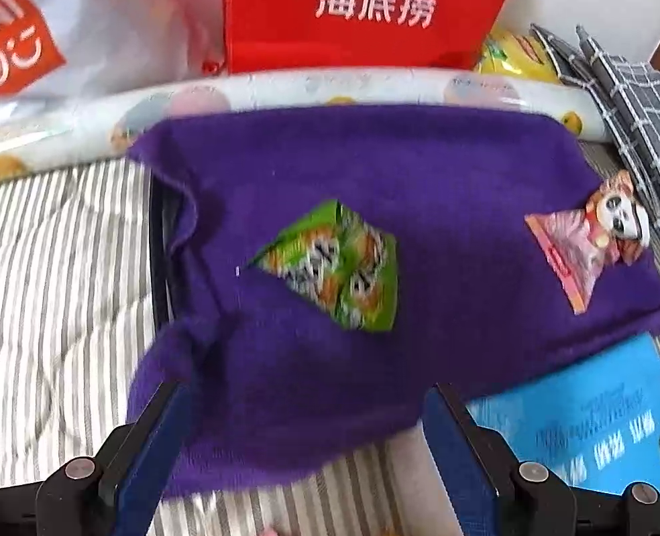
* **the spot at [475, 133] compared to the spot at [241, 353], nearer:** the spot at [241, 353]
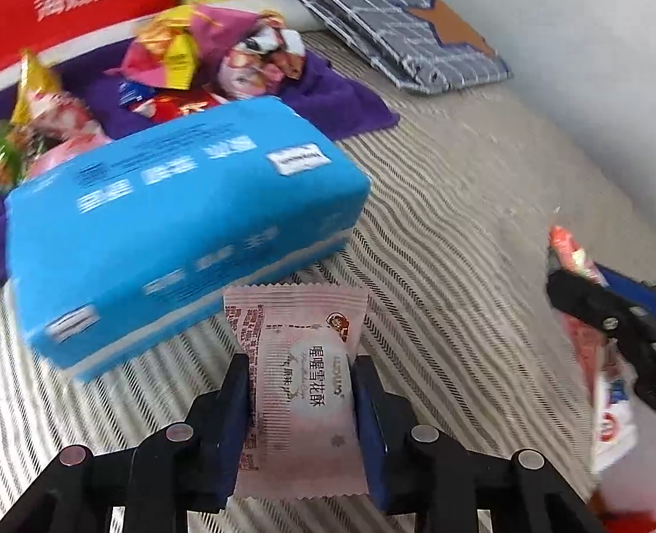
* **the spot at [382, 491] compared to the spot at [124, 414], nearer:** the spot at [382, 491]
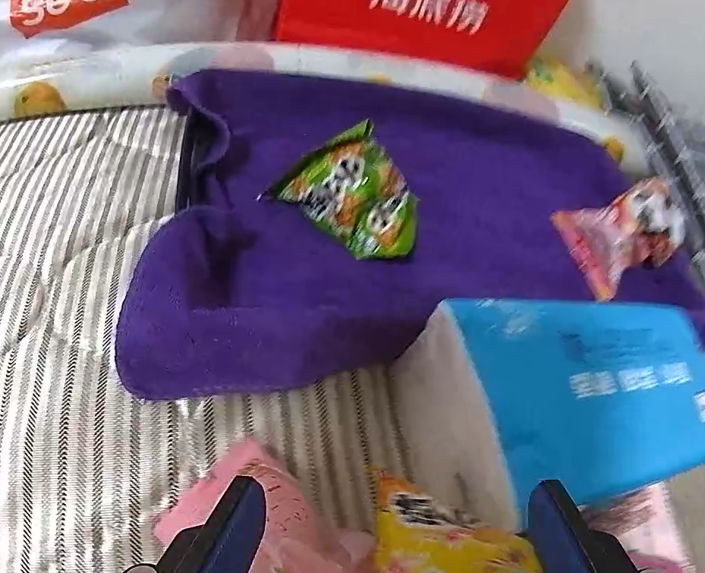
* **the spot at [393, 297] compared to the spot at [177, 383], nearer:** the spot at [177, 383]
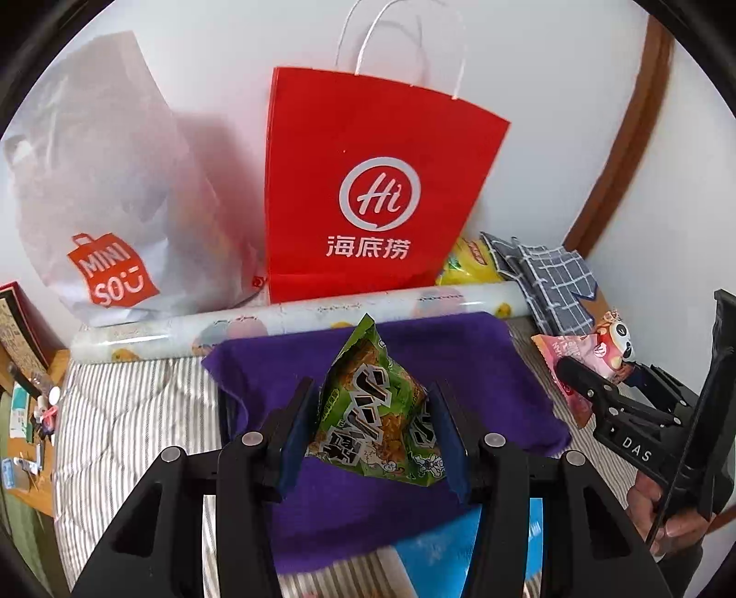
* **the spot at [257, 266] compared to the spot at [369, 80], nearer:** the spot at [369, 80]
